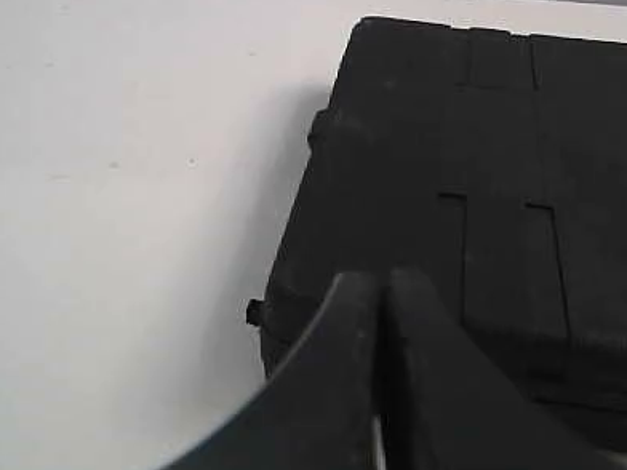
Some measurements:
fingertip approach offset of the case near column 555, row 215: 20.6 centimetres
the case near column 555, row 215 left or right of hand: Right
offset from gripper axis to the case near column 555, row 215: Right 7.6 centimetres, down 7.3 centimetres
